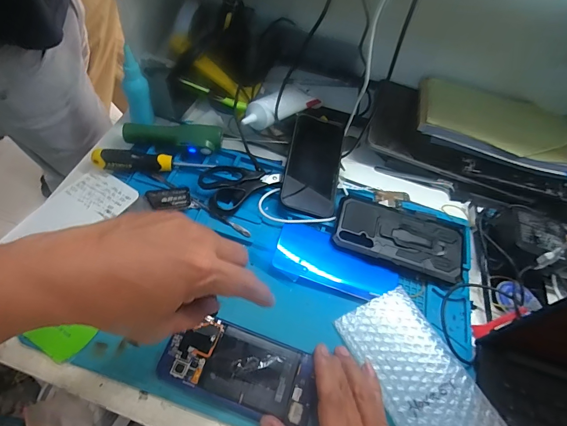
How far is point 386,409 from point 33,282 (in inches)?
12.76

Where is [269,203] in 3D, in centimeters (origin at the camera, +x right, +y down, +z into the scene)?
(-2.0, -1.3, 46.7)

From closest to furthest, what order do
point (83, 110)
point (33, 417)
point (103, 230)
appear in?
1. point (103, 230)
2. point (33, 417)
3. point (83, 110)

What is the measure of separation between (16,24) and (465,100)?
618mm

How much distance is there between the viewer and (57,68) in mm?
499

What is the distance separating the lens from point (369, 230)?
442 mm

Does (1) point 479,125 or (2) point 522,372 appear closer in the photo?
(2) point 522,372

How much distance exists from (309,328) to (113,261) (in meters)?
0.245

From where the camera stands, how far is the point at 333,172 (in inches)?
19.28

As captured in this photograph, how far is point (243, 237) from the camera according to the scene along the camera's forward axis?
0.424 m

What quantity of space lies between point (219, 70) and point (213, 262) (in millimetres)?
355

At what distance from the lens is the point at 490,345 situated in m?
0.380

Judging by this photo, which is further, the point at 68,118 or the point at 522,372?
the point at 68,118

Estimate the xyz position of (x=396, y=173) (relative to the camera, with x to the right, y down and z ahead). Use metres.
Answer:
(0.168, -0.059, 0.539)

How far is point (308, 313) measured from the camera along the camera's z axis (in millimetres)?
395

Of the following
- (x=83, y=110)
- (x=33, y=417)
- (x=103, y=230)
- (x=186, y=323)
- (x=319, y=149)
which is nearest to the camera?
(x=103, y=230)

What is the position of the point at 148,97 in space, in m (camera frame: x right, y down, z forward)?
(-0.196, -0.167, 0.494)

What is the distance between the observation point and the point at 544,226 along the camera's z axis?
438mm

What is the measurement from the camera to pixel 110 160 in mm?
444

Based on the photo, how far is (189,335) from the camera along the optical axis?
0.353 meters

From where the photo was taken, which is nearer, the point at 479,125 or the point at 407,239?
the point at 407,239

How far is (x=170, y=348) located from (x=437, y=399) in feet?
0.860

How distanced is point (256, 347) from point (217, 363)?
42mm
